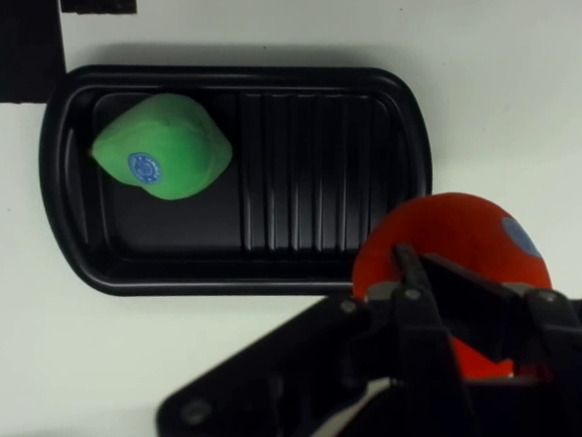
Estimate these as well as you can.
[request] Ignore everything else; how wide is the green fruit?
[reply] 6.7 centimetres
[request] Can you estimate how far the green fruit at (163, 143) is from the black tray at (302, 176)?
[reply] 10.1 centimetres
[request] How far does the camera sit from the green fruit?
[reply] 26.4 centimetres
